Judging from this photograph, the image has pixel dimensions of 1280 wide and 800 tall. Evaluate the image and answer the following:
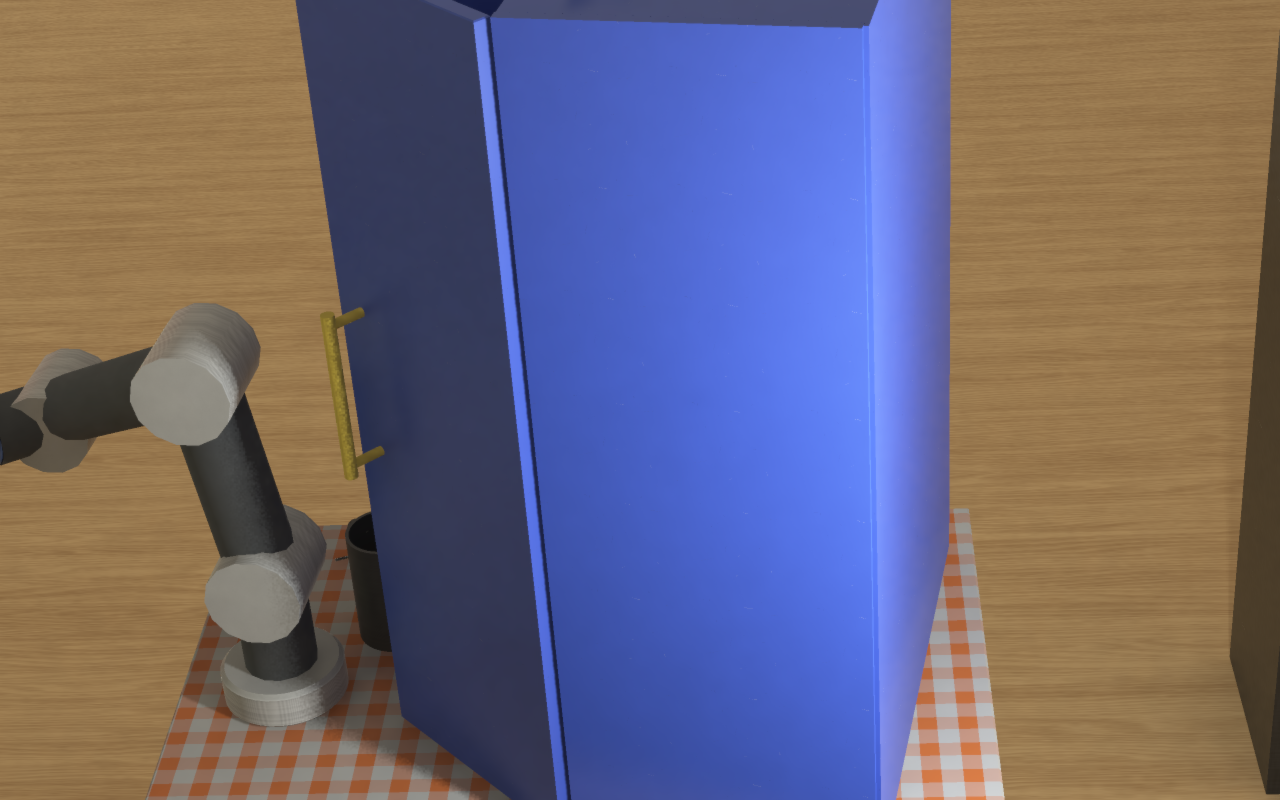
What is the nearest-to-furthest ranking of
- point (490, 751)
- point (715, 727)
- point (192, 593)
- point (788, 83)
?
point (788, 83)
point (715, 727)
point (490, 751)
point (192, 593)

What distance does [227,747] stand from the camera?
201.2cm

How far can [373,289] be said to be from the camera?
1770mm

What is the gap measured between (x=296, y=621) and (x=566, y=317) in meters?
0.476

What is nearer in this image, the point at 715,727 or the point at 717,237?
the point at 717,237

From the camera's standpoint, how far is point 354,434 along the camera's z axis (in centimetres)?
423.3

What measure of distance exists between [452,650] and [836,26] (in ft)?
2.175

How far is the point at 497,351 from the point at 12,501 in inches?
104.34

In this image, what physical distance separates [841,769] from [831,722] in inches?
1.76

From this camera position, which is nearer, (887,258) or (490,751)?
(887,258)

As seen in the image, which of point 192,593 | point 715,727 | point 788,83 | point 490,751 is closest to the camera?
point 788,83

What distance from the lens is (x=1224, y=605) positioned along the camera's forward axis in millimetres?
3644

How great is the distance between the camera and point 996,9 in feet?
18.691

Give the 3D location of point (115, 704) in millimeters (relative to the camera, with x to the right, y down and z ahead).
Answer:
(-794, 461, 3612)

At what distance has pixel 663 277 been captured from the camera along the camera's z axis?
160.1cm

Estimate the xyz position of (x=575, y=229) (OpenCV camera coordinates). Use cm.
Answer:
(-4.3, -11.4, 159.7)

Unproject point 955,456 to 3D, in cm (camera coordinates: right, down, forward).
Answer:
(53.5, 9.6, 404.7)

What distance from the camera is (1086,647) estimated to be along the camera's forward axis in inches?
140.87

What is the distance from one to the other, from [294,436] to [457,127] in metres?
2.706

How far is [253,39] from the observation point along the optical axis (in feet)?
19.152

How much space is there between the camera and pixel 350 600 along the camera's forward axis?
2182mm

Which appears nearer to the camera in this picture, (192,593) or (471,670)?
(471,670)

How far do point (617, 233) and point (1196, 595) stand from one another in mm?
2292
